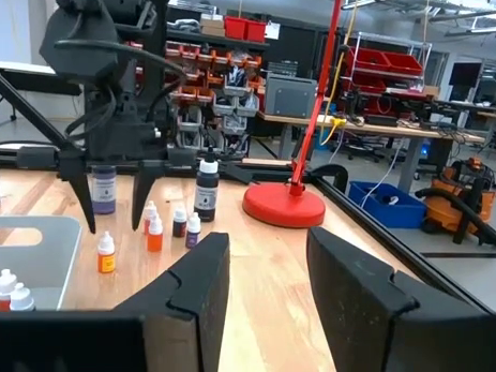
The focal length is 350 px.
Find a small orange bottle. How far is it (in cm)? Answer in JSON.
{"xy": [155, 223], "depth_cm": 44.5}
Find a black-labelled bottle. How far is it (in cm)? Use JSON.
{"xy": [208, 175], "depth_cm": 52.4}
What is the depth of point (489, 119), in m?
4.66
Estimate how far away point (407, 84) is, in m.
4.20
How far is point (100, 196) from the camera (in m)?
0.52
